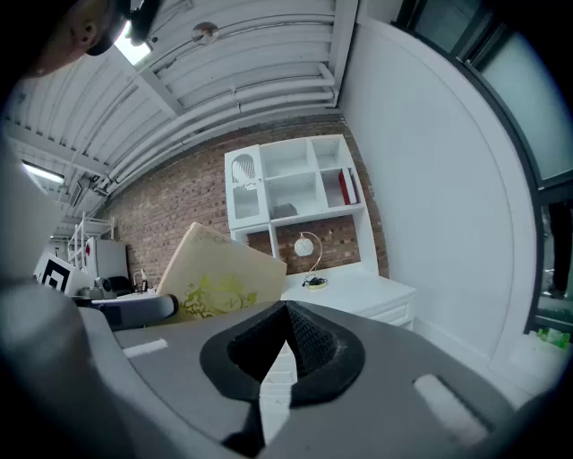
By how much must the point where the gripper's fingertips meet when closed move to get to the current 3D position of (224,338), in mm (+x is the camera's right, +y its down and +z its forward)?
(-24, 1, -52)

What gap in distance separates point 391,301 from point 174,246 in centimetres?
198.9

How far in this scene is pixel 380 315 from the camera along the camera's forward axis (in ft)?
1.60

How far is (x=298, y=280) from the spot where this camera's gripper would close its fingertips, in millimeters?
1034

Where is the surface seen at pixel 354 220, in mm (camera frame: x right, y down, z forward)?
(598, -103, 1098)

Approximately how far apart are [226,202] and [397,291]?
1524 millimetres

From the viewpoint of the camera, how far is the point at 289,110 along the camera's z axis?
1.29m

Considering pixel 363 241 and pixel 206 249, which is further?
pixel 363 241

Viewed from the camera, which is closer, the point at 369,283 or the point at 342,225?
the point at 369,283

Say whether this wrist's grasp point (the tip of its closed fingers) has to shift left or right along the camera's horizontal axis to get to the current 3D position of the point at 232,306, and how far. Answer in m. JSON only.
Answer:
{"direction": "left", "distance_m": 0.064}

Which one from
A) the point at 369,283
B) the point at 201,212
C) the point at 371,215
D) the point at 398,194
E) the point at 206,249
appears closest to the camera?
the point at 206,249

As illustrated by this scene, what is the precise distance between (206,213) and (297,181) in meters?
1.00

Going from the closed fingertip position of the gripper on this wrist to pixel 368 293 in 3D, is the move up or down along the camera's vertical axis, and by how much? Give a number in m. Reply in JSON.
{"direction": "down", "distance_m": 0.274}

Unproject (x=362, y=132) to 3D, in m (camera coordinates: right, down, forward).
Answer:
(0.774, -1.016, 1.089)

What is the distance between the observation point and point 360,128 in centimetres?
109.8

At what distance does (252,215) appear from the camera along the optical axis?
938 mm

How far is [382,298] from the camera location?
1.708ft

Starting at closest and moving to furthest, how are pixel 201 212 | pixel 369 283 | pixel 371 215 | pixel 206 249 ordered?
pixel 206 249, pixel 369 283, pixel 371 215, pixel 201 212

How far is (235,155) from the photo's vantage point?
0.99m

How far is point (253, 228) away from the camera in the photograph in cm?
94.3

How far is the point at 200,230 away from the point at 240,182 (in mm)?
900

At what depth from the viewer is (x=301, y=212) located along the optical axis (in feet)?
3.79

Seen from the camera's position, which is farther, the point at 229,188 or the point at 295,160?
the point at 295,160

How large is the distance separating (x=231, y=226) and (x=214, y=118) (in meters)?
1.26

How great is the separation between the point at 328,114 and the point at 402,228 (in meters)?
1.54

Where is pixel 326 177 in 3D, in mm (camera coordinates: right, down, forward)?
(333, -448, 1053)

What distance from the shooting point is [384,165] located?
36.97 inches
